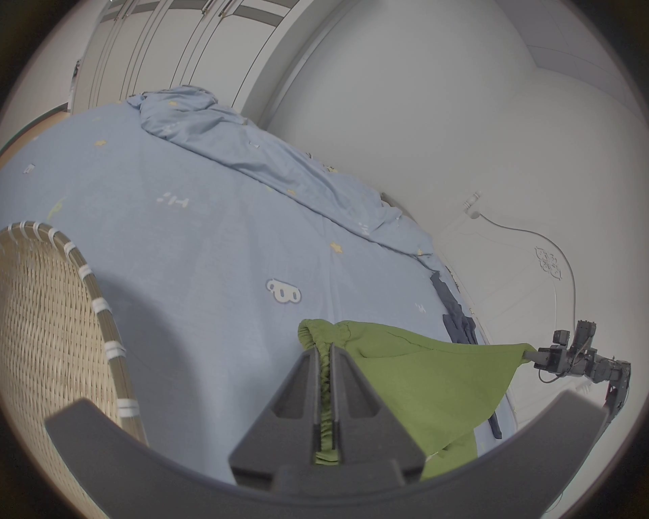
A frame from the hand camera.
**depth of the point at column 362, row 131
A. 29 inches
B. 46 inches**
B

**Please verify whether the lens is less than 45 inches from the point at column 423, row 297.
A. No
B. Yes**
B

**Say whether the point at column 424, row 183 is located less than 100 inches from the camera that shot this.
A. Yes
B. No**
A

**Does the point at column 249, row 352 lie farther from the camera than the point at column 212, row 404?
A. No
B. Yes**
B

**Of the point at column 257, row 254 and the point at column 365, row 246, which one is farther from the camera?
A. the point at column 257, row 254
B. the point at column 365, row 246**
B

